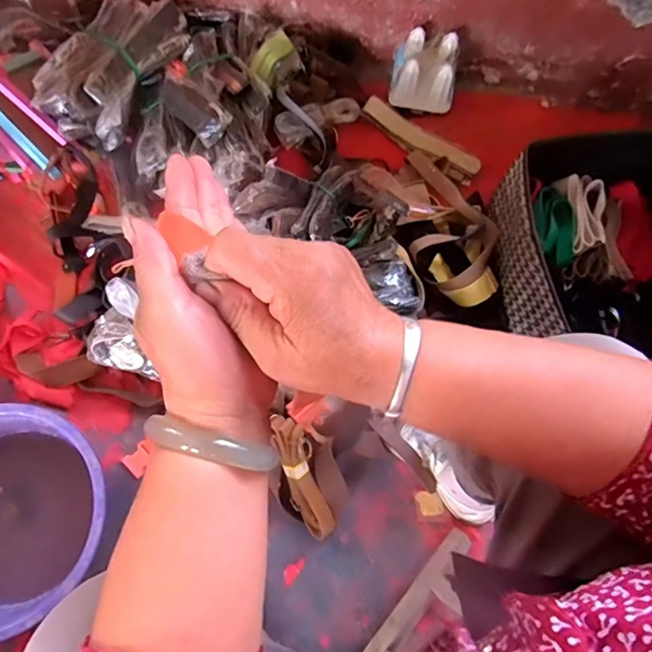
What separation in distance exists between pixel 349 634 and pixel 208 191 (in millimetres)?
683

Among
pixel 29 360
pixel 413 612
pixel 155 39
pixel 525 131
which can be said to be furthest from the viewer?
pixel 525 131

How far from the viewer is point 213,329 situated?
24.7cm

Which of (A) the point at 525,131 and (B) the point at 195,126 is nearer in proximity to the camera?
(B) the point at 195,126

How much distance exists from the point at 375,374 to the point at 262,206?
1.576ft

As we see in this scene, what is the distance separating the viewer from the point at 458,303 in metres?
0.860

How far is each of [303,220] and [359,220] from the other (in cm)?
17.9

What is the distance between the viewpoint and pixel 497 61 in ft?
3.341

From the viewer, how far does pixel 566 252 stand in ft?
2.863

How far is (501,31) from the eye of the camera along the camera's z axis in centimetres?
96.1

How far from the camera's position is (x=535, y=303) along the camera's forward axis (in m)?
0.749

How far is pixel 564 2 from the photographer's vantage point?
89.1 cm

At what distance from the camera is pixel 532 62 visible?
1.006m

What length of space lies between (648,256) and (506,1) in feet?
1.717

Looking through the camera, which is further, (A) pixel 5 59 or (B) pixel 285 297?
(A) pixel 5 59

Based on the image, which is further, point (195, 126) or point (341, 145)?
point (341, 145)

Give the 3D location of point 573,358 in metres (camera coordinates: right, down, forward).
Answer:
(0.141, 0.019, 0.284)

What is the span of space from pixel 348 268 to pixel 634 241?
849mm

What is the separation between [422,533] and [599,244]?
58.8 centimetres

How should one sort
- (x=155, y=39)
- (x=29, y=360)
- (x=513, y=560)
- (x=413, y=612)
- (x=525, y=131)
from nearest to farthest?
(x=513, y=560)
(x=413, y=612)
(x=29, y=360)
(x=155, y=39)
(x=525, y=131)

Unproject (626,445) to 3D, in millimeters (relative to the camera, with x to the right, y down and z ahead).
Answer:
(161, 64, 268)

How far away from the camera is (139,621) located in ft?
0.718

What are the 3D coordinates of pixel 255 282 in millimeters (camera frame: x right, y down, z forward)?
(-34, -21, 236)
